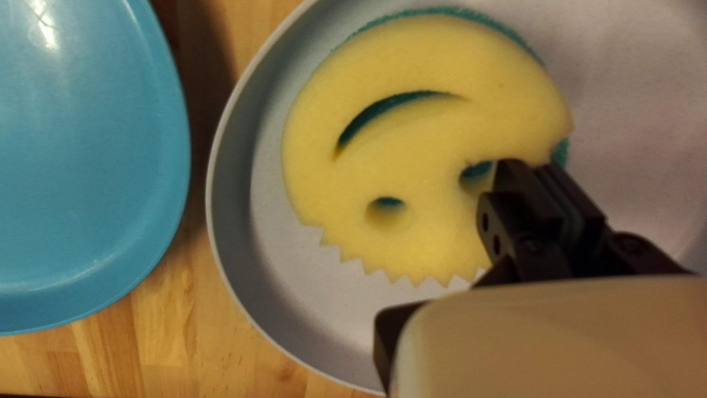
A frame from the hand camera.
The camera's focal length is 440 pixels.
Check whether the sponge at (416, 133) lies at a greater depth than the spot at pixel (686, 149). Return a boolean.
False
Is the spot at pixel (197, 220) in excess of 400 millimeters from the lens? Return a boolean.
False
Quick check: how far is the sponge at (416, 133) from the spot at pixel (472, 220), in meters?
Looks like 0.040 meters.
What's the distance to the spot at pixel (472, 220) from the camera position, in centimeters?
The camera is 16.0 centimeters from the spot at pixel (472, 220).
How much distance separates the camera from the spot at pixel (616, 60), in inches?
7.2 inches or so.
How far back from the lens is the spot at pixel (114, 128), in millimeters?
Depth: 187 millimeters.
